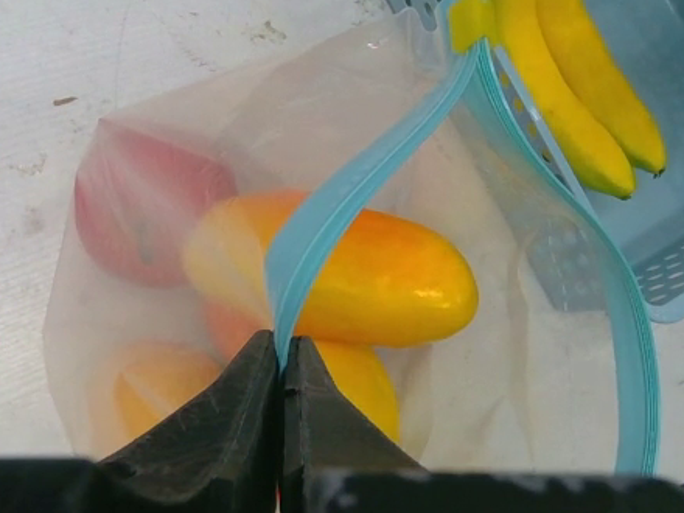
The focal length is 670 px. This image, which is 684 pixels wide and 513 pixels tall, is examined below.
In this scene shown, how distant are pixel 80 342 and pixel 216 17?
0.659 ft

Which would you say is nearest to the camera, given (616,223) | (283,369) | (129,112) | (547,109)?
(283,369)

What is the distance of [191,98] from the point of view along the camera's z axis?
37.9cm

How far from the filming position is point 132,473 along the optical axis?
0.07 metres

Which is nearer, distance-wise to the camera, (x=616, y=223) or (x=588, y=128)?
(x=588, y=128)

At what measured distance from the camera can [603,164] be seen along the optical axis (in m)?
0.39

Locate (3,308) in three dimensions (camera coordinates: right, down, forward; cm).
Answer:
(-17.5, 2.7, 33.8)

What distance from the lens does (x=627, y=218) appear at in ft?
1.45

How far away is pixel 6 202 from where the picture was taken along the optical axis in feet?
1.14

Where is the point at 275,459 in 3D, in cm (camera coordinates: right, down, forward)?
(-1.1, 3.3, 10.8)

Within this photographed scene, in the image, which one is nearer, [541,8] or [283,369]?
[283,369]

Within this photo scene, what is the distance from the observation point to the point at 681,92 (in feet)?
1.53

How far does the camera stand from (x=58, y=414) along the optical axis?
0.34 metres

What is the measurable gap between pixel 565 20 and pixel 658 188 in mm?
129

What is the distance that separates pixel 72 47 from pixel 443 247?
0.815 ft

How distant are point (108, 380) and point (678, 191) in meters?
0.38

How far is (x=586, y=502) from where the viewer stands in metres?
0.03
